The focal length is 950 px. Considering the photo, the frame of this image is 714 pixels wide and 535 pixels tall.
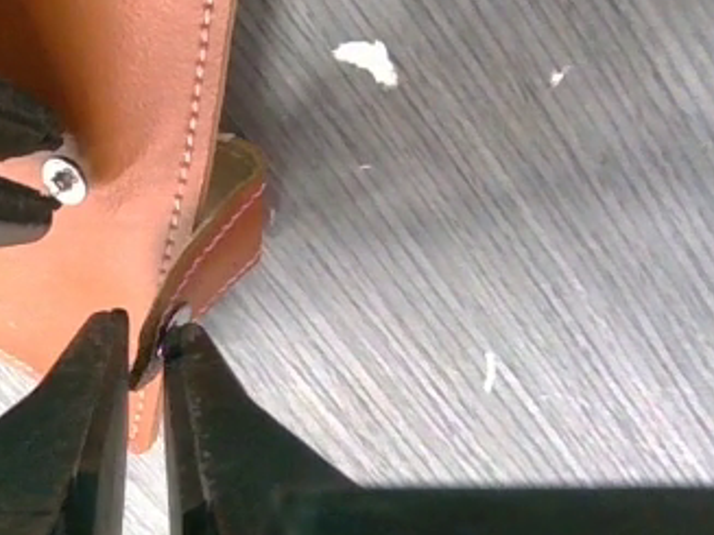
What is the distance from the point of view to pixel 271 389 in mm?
201

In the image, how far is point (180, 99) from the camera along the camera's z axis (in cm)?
13.7

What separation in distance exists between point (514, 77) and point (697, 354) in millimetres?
57

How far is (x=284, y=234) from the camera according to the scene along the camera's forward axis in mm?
173

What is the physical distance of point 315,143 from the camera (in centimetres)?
15.8

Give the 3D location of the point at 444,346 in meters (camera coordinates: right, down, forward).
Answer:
(0.015, 0.014, 0.180)

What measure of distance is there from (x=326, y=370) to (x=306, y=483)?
109mm

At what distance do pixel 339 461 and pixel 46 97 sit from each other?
106 mm

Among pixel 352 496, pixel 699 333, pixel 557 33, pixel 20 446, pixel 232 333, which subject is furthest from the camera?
pixel 232 333

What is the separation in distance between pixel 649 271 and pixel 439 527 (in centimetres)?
12.9

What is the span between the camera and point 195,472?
0.278 ft

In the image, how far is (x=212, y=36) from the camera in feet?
0.43

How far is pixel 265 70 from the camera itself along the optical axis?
15.2 centimetres

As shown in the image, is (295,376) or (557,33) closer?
(557,33)

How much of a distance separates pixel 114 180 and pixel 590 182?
0.240 ft

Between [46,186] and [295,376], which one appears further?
[295,376]

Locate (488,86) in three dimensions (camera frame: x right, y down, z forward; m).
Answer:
(0.018, -0.027, 0.144)

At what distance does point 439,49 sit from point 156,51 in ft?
0.14

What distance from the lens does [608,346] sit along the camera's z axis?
17.0cm

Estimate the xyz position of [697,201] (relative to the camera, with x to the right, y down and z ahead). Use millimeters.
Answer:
(48, -10, 148)

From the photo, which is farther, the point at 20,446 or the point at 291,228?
the point at 291,228

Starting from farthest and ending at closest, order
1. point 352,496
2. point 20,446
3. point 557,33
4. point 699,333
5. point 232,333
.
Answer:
point 232,333 → point 699,333 → point 557,33 → point 20,446 → point 352,496

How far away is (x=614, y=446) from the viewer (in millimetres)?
185
